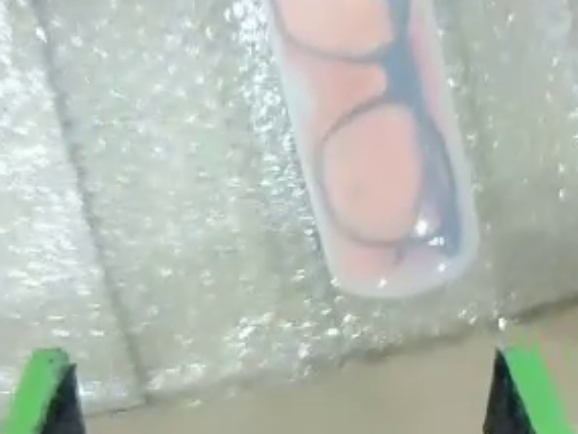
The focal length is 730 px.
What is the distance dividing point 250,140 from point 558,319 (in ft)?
0.474

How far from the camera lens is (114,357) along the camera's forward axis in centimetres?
30.4

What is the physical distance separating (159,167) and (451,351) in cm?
13.8

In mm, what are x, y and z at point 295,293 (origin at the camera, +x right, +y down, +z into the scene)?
(2, 31, 299)

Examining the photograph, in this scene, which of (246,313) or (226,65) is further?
(246,313)

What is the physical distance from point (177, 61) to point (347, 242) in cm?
9.6

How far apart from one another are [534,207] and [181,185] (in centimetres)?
14.2

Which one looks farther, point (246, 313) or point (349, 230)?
point (246, 313)

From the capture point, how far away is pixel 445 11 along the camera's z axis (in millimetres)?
267

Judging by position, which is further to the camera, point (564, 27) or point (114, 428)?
point (114, 428)

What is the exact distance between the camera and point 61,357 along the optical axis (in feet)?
0.431

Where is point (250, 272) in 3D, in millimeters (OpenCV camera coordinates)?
(-16, 23, 297)

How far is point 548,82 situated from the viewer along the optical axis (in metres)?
0.269

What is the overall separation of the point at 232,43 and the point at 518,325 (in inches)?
6.36

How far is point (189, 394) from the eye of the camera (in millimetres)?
303

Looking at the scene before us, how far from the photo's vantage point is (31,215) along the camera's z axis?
29.2 cm

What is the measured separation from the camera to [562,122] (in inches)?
10.70

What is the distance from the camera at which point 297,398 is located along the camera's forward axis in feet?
0.936

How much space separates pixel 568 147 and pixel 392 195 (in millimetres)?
74

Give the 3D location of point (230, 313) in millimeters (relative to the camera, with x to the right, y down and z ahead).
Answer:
(-24, 40, 301)

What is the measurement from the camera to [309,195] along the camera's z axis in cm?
28.8
